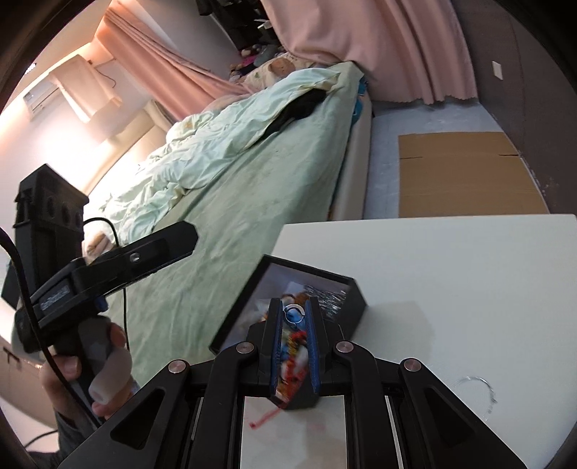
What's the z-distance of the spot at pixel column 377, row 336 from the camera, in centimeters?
18.6 cm or so.
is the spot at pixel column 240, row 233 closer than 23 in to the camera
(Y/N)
Y
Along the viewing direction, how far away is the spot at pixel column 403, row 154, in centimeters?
Looks like 96.1 cm.
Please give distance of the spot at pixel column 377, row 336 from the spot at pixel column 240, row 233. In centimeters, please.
My estimate is 28.9 cm.
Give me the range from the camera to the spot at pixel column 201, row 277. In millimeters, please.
The spot at pixel column 201, row 277 sits about 376 mm away.
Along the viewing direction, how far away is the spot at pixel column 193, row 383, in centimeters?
6.1 cm from the camera.
